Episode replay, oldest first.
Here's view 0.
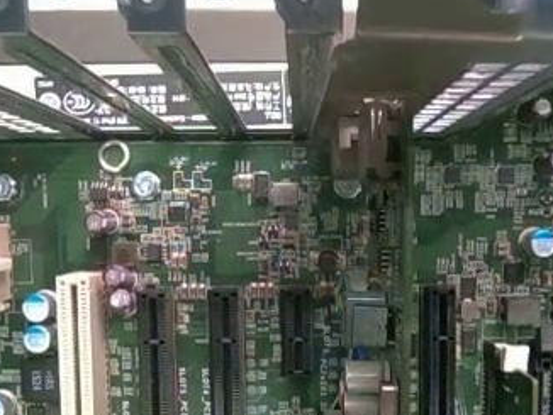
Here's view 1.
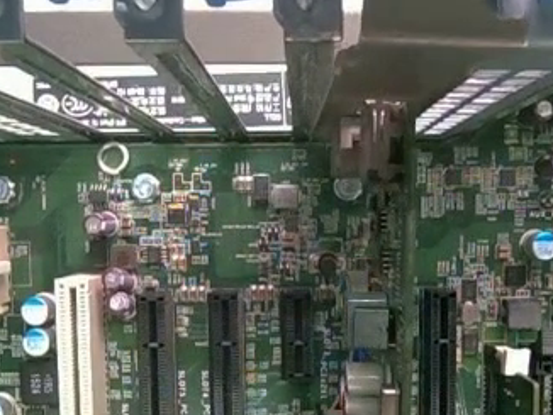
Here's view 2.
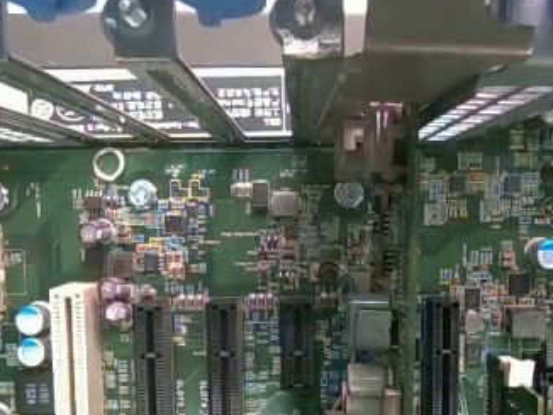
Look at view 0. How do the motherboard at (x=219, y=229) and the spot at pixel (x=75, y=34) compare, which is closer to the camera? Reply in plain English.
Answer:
The spot at pixel (x=75, y=34).
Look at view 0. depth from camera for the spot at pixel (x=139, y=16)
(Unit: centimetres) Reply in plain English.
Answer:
About 9 cm from the camera.
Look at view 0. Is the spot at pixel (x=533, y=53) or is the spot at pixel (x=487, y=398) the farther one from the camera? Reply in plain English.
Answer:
My answer is the spot at pixel (x=487, y=398).
